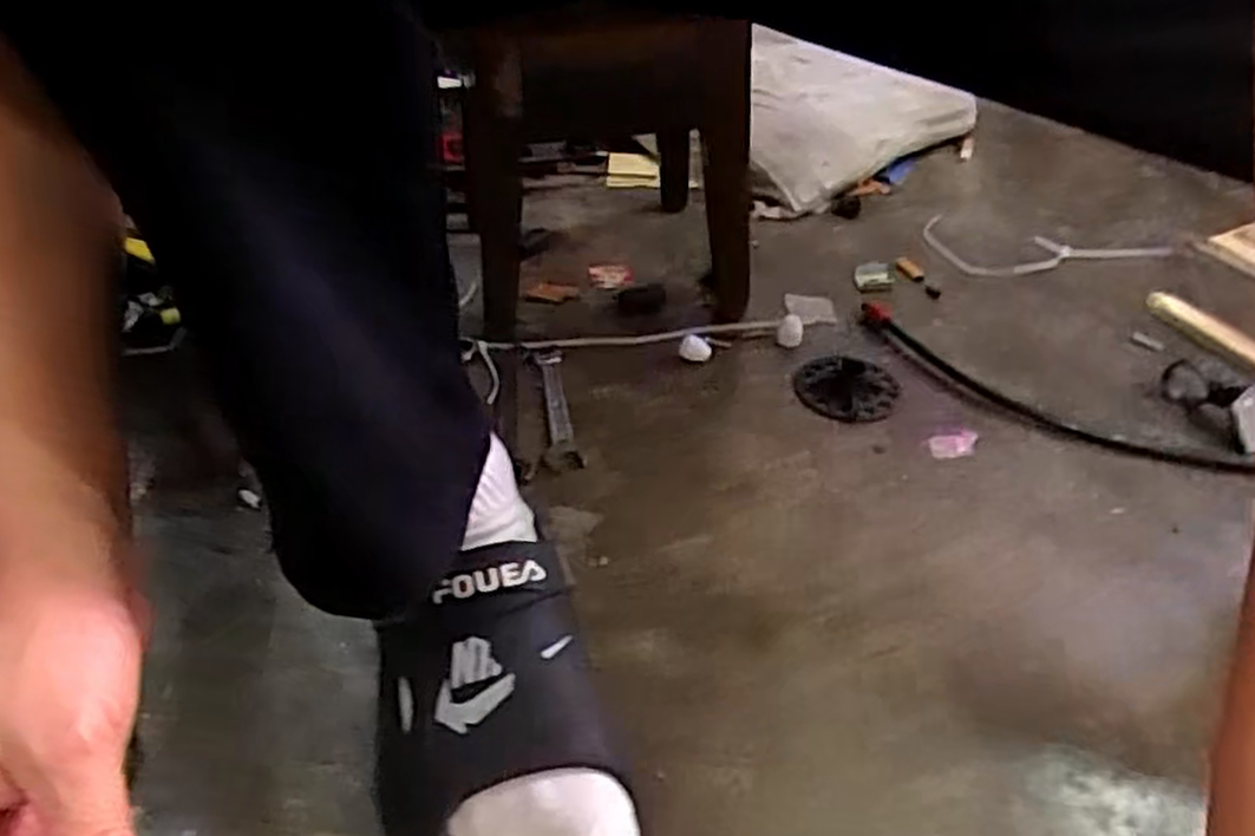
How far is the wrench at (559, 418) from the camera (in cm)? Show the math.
Edges: (543, 351), (566, 470)
Actual span across the line of sight ≈ 8.9 cm
Span in pixels = √((566 - 543)² + (470 - 351)²) = 121 px
Focal length ≈ 930 px
Distance = focal length · actual span / span in pixels = 930 · 8.9 / 121 = 68.4 cm
